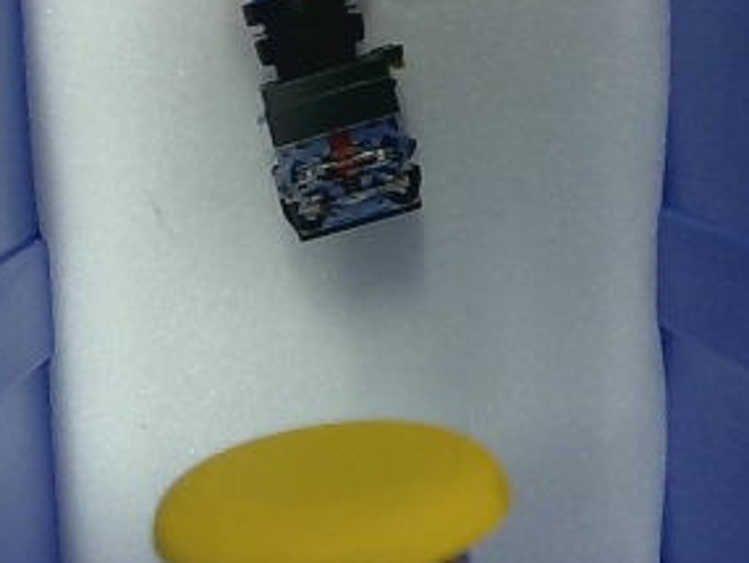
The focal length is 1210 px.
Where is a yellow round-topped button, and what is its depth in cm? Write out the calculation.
Pixel: (354, 506)
Edges: (158, 509), (506, 509)
Size in pixels = 506 − 158 = 348 px
True size ≈ 4.4 cm
Distance from the camera = focal length × true size / size in pixels = 1210 × 4.4 / 348 = 15.3 cm
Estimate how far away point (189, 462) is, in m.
0.342
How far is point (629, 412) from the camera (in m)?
0.344
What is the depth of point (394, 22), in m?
0.326
